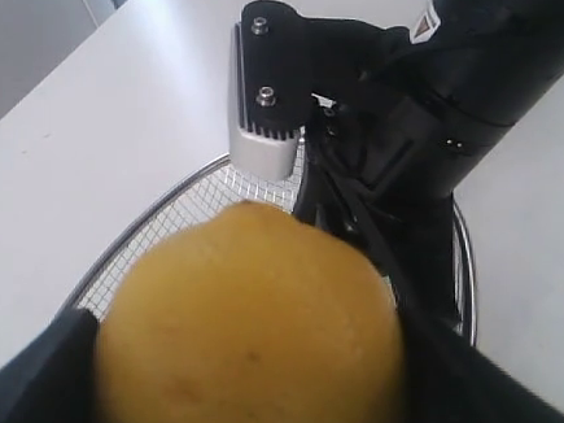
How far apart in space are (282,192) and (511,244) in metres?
0.138

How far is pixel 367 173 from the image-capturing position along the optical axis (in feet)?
0.855

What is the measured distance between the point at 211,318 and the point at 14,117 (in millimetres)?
568

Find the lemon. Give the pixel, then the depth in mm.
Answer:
[249, 340], 90 mm

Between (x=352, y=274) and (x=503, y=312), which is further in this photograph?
(x=503, y=312)

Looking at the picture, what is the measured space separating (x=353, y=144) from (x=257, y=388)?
182mm

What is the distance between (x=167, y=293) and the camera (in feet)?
0.313

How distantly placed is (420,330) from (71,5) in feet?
3.584

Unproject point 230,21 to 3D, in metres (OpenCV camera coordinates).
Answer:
(-0.050, -0.185, 0.612)

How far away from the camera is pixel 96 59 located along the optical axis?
2.067 feet

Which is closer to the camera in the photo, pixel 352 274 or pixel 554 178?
pixel 352 274

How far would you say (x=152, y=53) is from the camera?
0.608 meters

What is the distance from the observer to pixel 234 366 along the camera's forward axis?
8.8cm

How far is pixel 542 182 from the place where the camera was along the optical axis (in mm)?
413

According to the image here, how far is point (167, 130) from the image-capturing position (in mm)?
521

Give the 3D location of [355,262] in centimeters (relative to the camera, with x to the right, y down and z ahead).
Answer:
(1.2, 0.8, 10.5)

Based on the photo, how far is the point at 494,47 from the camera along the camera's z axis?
0.706ft

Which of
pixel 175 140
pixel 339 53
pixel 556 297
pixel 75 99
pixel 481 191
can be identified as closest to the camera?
pixel 339 53
